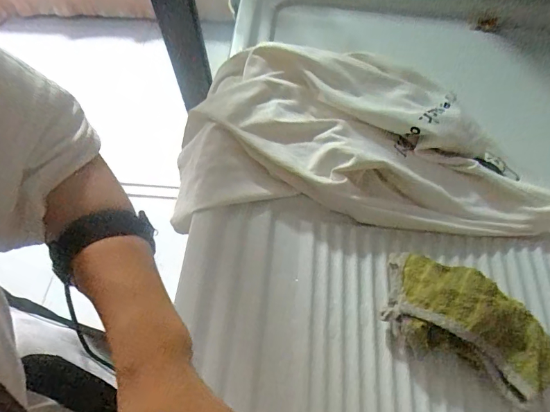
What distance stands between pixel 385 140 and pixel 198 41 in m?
0.536

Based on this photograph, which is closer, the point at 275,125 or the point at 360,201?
the point at 360,201

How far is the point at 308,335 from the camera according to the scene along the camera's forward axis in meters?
0.372

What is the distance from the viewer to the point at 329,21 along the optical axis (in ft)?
2.255

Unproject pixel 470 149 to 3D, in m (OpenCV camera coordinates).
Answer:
(0.215, -0.062, 0.435)

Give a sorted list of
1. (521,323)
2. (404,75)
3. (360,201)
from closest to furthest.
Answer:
(521,323), (360,201), (404,75)

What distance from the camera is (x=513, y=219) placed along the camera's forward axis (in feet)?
1.365

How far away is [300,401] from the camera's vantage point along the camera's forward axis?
1.135ft

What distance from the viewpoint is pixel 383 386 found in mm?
354

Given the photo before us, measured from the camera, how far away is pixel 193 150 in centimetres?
46.9

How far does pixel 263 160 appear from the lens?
1.455ft

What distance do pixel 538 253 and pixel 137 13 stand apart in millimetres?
1958

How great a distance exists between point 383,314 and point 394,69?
0.274 meters

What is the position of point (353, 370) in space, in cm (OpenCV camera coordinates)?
(7.0, 14.7, 36.0)

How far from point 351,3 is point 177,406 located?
592 millimetres

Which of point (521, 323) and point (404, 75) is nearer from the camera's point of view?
point (521, 323)

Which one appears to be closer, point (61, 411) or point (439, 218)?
point (61, 411)

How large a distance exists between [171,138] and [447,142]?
177.0 centimetres

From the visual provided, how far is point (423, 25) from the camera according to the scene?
0.615 metres

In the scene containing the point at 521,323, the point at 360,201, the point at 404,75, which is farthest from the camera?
the point at 404,75

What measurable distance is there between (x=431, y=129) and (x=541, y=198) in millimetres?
135

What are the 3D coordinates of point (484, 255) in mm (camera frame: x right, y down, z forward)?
(218, 51, 412)

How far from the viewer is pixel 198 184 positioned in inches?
17.21
